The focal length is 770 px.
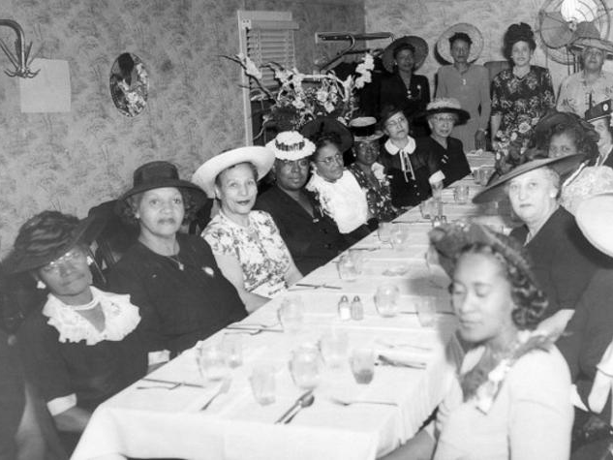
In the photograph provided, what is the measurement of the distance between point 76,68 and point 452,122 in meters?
2.95

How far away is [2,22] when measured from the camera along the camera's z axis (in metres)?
4.04

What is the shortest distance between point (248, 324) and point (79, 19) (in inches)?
112

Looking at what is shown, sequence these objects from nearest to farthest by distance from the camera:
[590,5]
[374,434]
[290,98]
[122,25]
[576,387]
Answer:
[374,434]
[576,387]
[122,25]
[290,98]
[590,5]

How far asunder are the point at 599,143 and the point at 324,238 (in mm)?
1814

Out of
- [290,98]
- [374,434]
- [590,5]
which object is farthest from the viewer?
[590,5]

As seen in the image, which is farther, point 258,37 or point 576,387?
point 258,37

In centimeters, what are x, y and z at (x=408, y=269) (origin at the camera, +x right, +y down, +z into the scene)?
(44, 17, 335)

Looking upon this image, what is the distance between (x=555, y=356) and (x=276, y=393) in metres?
0.76

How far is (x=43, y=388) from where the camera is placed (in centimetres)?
250

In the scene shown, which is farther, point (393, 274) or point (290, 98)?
point (290, 98)

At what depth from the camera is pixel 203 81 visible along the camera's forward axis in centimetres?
611

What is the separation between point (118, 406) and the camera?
6.95 ft

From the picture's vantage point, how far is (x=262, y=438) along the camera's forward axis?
6.35ft

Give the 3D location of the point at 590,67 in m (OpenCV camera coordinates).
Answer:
(2.60, -1.49, 7.03)

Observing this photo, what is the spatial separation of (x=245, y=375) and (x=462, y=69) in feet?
22.5

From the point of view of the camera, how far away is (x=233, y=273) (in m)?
3.66

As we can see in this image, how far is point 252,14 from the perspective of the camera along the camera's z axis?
22.2 ft

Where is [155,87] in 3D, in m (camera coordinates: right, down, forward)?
(-1.08, -1.01, 5.51)

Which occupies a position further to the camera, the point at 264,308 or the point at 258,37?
the point at 258,37

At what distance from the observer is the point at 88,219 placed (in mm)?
2749

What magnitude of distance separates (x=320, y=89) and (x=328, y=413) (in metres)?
4.99

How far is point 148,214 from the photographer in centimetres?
318
